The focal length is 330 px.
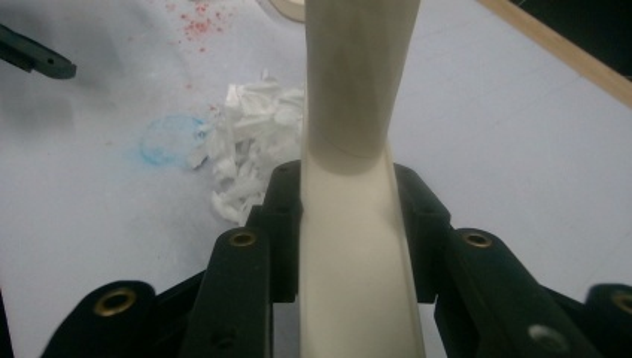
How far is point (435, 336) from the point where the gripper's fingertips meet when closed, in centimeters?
11.5

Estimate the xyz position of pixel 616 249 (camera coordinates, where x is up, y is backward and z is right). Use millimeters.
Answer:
(-49, -222, 208)

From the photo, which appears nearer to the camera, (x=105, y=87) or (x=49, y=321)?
(x=49, y=321)

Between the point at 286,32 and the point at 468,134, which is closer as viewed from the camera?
the point at 468,134

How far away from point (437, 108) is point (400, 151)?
0.217 feet

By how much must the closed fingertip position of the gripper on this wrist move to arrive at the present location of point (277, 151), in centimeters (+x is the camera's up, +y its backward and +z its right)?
(2.5, -10.3, -3.4)

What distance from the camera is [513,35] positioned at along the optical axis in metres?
0.364

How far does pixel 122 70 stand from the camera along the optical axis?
0.244 metres

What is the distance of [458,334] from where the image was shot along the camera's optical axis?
0.067 m

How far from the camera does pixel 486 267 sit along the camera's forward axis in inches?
2.48

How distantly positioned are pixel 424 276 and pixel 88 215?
0.184m

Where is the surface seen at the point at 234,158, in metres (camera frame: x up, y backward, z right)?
(0.013, -0.212, -0.053)

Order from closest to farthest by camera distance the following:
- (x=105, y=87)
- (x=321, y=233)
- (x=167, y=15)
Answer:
1. (x=321, y=233)
2. (x=105, y=87)
3. (x=167, y=15)

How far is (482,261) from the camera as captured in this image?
65 millimetres

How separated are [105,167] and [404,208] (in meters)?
0.189

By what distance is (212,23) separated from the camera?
29.2 centimetres

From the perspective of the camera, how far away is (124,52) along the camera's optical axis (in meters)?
0.255

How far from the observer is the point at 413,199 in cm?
8.6

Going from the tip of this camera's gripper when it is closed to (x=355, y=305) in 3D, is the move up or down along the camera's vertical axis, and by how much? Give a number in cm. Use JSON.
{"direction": "down", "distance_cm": 2.2}

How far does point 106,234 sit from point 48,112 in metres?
0.105

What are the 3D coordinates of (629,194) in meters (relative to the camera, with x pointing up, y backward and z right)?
(-0.013, -0.253, 0.247)

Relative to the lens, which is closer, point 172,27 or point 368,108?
point 368,108

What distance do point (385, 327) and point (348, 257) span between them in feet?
0.058

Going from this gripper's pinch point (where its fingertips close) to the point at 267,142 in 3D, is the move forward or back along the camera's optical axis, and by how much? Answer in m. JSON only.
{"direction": "forward", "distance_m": 0.105}

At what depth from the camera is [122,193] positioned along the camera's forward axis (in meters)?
0.191

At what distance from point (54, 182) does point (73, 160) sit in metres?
0.017

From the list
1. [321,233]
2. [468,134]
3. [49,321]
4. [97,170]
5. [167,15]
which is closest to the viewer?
[321,233]
